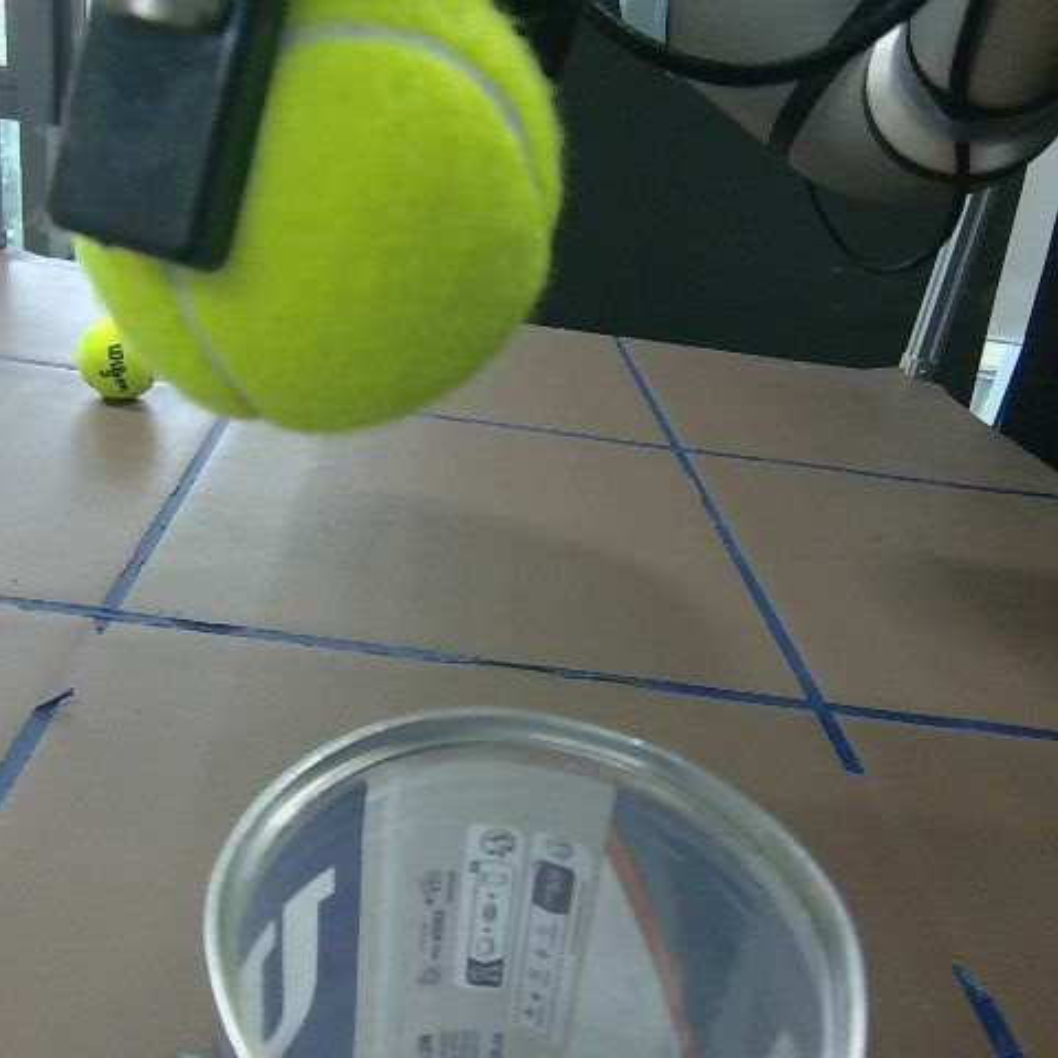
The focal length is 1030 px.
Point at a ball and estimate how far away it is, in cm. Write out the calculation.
Location: (386, 265)
Endpoints: (258, 130), (502, 347)
Span in pixels = √((502 − 258)² + (347 − 130)²) = 327 px
True span ≈ 4.1 cm
Depth = focal length × true span ÷ span in pixels = 1030 × 4.1 ÷ 327 = 12.9 cm
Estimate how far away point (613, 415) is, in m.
1.01
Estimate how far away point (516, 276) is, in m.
0.13
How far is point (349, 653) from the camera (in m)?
0.56
